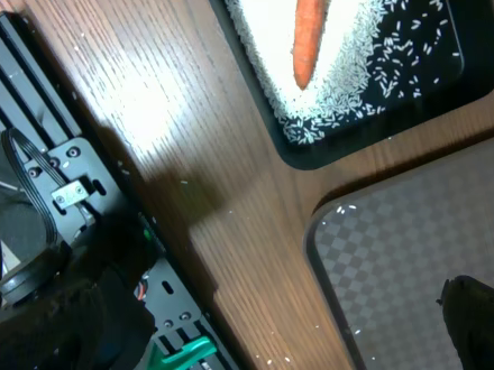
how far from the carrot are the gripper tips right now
The carrot is 23.6 cm away.
